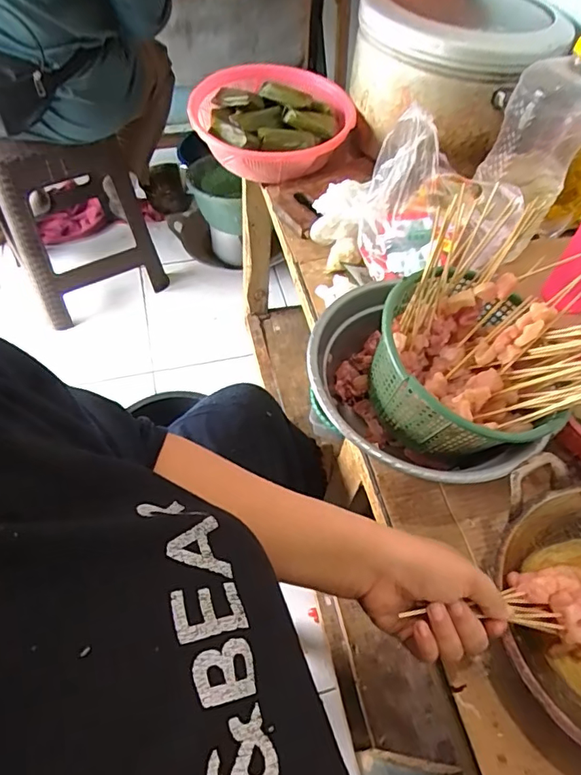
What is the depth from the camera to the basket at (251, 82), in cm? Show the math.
Edge pixels: (190, 124), (356, 124)
Real span parallel to the image plane ≈ 25.7 cm
Apparent span = 356 − 190 = 166 px
Focal length ≈ 510 px
Depth = focal length × real span ÷ apparent span = 510 × 25.7 ÷ 166 = 79.0 cm
